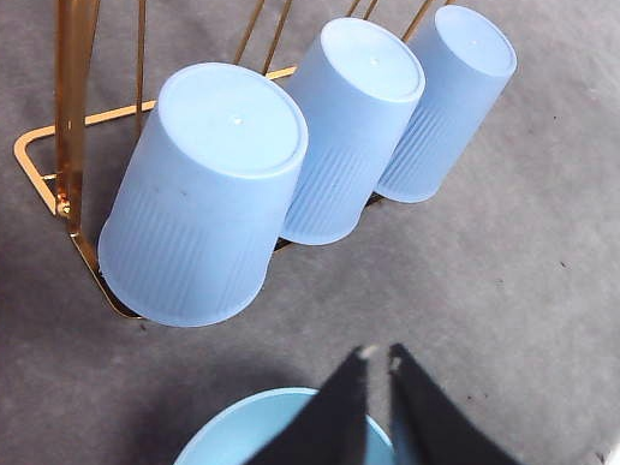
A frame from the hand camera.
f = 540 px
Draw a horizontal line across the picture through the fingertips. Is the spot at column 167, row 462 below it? Yep.
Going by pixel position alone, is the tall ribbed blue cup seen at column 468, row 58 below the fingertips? Nope.
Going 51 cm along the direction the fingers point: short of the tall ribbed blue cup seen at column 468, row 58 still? Nope.
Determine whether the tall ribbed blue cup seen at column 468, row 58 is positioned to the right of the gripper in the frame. Yep.
